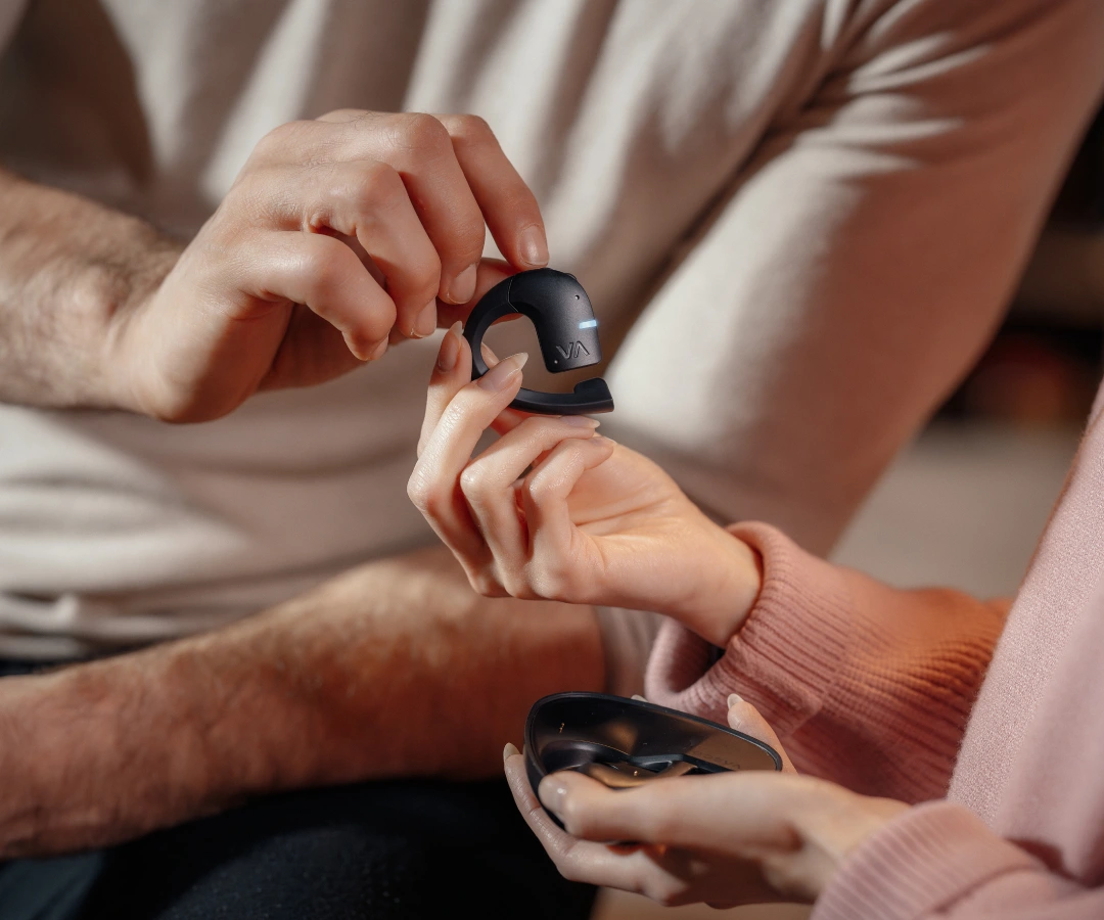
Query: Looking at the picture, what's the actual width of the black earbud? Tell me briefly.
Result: Just about 5.4 cm.
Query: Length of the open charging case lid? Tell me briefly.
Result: About 9.4 cm, I think.
